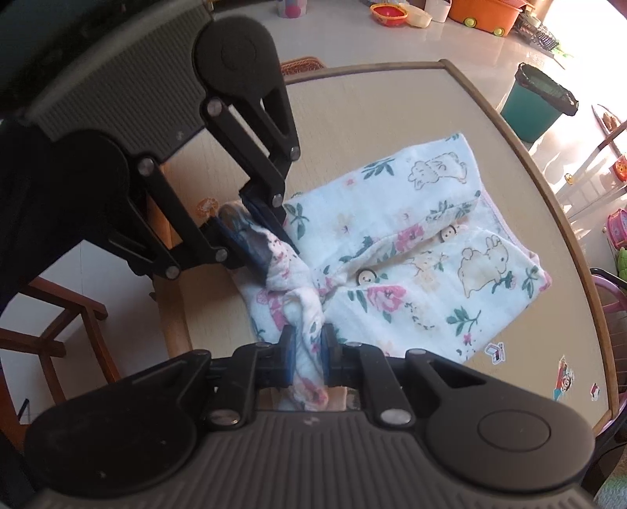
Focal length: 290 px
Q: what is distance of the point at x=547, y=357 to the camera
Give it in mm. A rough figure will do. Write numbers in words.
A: one hundred eighty millimetres
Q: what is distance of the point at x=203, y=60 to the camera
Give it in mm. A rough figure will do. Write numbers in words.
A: one hundred two millimetres
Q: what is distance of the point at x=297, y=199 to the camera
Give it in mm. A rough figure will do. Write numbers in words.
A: two hundred five millimetres
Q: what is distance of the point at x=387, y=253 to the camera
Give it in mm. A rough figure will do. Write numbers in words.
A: one hundred eighty-eight millimetres
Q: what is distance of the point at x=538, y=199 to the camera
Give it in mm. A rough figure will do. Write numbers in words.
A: two hundred twenty-nine millimetres
